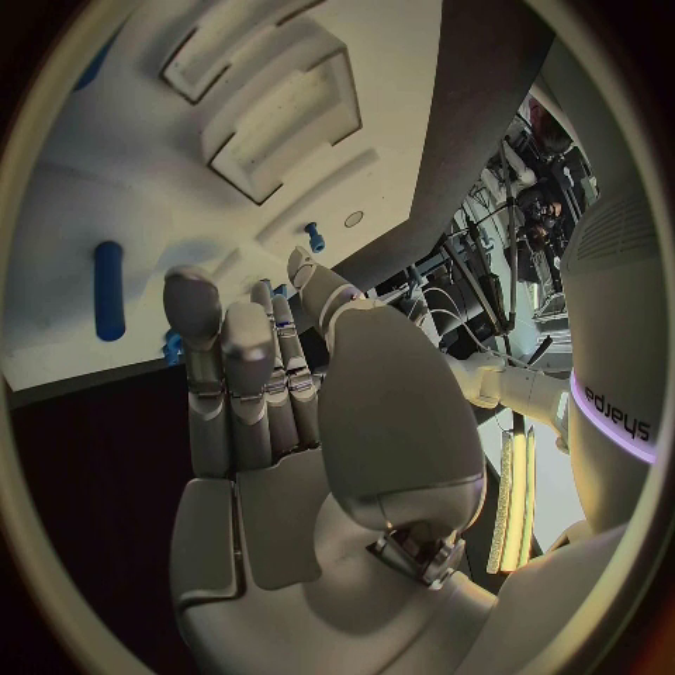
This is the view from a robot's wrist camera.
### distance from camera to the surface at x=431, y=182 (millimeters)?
187 millimeters

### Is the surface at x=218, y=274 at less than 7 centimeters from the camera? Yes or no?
No

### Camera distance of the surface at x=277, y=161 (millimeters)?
76 millimeters

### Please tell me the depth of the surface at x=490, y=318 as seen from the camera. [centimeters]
53.0 centimeters

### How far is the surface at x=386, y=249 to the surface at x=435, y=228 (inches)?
5.7 inches

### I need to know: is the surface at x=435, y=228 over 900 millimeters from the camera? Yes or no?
No

